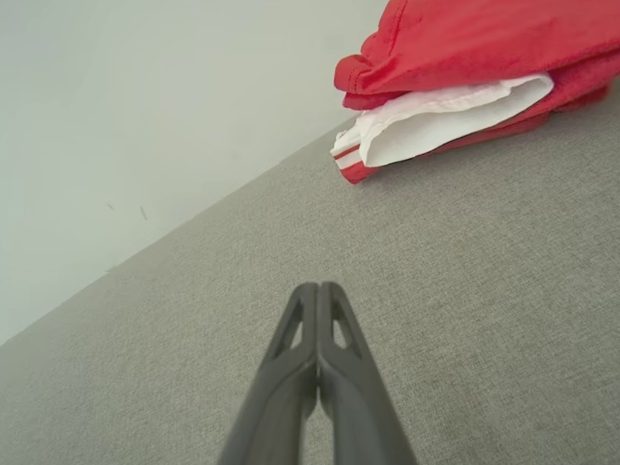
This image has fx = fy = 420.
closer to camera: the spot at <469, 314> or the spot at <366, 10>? The spot at <469, 314>
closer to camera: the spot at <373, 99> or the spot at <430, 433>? The spot at <430, 433>
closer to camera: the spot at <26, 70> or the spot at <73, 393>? The spot at <73, 393>
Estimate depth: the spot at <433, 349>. 0.196m
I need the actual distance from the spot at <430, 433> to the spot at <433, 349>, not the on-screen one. 0.042m
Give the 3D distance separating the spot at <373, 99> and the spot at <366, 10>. 0.358m
